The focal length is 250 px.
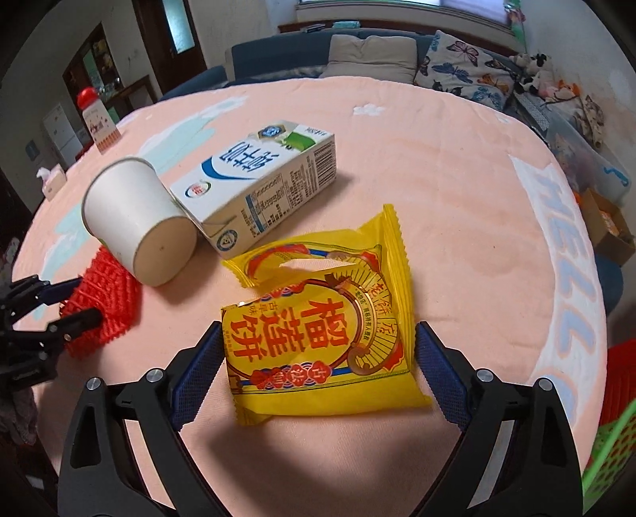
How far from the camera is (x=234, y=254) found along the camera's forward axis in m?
0.147

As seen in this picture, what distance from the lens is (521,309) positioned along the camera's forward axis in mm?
113

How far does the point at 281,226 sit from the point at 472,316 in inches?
5.31

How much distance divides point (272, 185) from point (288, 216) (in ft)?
0.109

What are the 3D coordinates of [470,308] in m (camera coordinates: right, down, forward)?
(0.086, 0.030, 0.119)

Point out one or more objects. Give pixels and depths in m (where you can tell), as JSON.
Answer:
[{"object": "yellow snack packet", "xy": [318, 317], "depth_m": 0.096}, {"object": "green basket", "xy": [612, 453]}, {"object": "tissue box", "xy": [52, 181]}]

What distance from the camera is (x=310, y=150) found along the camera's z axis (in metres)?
0.148

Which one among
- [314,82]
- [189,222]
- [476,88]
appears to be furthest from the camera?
[476,88]

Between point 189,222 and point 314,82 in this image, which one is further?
point 314,82

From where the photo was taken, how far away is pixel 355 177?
18.8 cm

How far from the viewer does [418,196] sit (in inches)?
6.72

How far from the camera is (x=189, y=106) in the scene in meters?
0.408

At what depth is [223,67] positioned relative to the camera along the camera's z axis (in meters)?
1.527

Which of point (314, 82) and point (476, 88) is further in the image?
point (476, 88)

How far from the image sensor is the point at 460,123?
240 millimetres

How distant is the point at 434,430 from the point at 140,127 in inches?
28.96

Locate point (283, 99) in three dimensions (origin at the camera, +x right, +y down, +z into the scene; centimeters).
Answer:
(-5.7, -24.0, 31.7)

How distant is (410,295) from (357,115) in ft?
0.802
